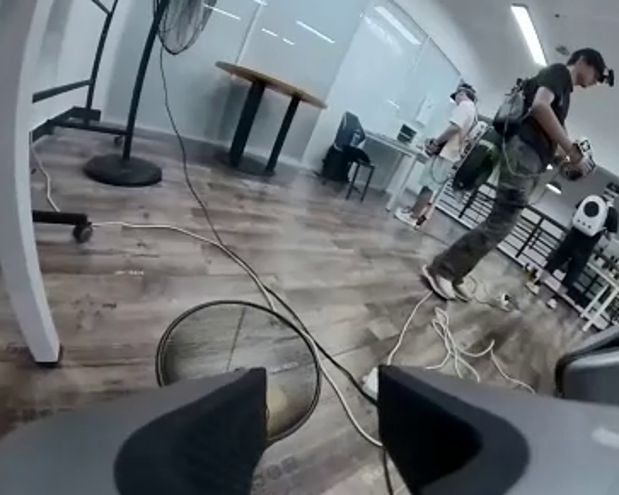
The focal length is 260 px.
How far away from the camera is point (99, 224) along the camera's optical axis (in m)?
0.813

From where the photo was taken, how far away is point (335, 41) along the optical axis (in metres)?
2.404

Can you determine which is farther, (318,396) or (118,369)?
(118,369)

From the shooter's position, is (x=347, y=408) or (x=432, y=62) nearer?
(x=347, y=408)

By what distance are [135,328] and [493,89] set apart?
630.2 cm

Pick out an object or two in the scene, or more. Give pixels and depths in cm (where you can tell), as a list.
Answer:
- bin (196, 347): 45.4 cm
- person (522, 163)
- container (287, 405)

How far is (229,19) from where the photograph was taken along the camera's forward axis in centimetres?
185.8

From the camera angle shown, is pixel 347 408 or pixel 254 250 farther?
pixel 254 250

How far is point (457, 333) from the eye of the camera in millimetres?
1134

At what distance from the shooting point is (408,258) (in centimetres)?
178.3

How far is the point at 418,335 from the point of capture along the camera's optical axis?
39.61 inches

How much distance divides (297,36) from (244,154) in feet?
4.504

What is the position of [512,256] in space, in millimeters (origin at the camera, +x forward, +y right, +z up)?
(3846, 3625, -179)

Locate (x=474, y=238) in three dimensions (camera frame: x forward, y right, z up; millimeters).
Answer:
(1386, 1002, 56)

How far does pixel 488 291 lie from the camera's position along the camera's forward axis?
190.0 centimetres

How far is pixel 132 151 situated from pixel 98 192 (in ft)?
2.361

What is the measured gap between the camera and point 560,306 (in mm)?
2530

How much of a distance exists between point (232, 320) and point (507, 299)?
233.8cm
